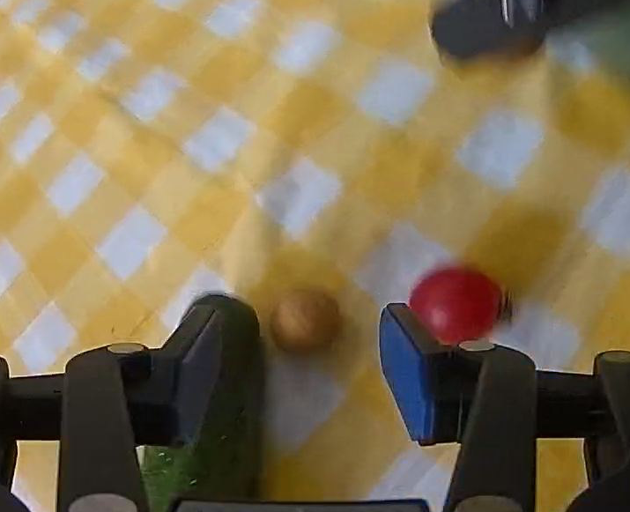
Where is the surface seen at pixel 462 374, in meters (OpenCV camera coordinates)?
(0.024, 0.020, 0.107)

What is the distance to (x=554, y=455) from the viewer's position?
0.637ft

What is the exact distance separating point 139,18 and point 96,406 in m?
0.33

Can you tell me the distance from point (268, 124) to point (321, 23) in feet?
0.20

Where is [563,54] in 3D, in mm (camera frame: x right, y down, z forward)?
(105, -82, 254)

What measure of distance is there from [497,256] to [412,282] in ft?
0.10

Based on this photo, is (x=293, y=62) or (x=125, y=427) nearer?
(x=125, y=427)

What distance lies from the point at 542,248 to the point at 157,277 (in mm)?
156

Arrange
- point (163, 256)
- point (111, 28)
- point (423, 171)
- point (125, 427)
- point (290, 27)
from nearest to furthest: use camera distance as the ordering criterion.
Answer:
point (125, 427), point (423, 171), point (163, 256), point (290, 27), point (111, 28)

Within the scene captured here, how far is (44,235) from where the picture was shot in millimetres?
310

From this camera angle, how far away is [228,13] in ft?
1.10

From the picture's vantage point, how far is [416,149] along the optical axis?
26.0cm

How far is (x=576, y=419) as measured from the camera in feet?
0.31

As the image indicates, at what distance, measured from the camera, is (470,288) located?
20.9cm

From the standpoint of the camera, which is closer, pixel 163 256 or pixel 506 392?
pixel 506 392

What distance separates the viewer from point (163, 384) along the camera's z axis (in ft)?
0.34

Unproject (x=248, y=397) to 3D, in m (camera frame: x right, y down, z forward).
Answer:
(-0.023, 0.050, 0.229)

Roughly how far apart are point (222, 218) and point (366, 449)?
11.6 centimetres

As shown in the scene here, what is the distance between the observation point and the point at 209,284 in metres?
0.27

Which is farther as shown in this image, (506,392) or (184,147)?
(184,147)

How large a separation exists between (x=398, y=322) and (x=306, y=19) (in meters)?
0.22

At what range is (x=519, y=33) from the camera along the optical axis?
0.11m

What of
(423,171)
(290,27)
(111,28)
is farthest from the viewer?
(111,28)
